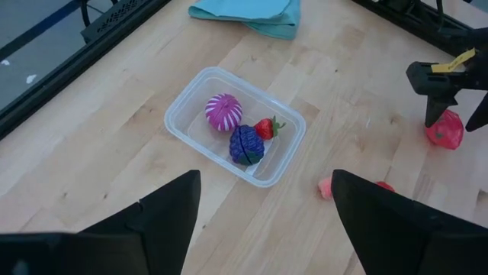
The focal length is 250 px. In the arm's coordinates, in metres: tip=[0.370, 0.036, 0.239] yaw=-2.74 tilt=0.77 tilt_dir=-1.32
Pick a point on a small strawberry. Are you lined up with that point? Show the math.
Small strawberry: at (267, 127)
Going straight down, the gripper lands at: (228, 226)
Gap right in the image ≈ 0.050 m
Gap up in the image ≈ 0.136 m
Image right, in the arm's axes = (cos(yaw), sin(yaw)) = (cos(-2.74), sin(-2.74)) = (-0.920, -0.391)
Image up, in the arm's axes = (-sin(yaw), cos(yaw)) = (0.391, -0.920)
Move = gap right * image right + gap up * image up = 0.050 * (-0.920, -0.391) + 0.136 * (0.391, -0.920) = (0.007, -0.145) m
Target = tip + move = (0.370, 0.036) + (0.007, -0.145) = (0.377, -0.109) m
Length of the move = sqrt(0.007^2 + (-0.145)^2) = 0.145 m
Lined up (within 0.02 m)? 0.145 >= 0.02, so no
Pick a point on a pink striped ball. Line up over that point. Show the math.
Pink striped ball: at (223, 108)
Going straight down, the gripper lands at: (228, 226)
Gap right in the image ≈ -0.015 m
Gap up in the image ≈ 0.155 m
Image right, in the arm's axes = (cos(yaw), sin(yaw)) = (cos(-2.74), sin(-2.74)) = (-0.920, -0.391)
Image up, in the arm's axes = (-sin(yaw), cos(yaw)) = (0.391, -0.920)
Move = gap right * image right + gap up * image up = -0.015 * (-0.920, -0.391) + 0.155 * (0.391, -0.920) = (0.074, -0.137) m
Target = tip + move = (0.370, 0.036) + (0.074, -0.137) = (0.444, -0.101) m
Length of the move = sqrt(0.074^2 + (-0.137)^2) = 0.156 m
Lined up already (within 0.02 m)? 0.156 >= 0.02, so no
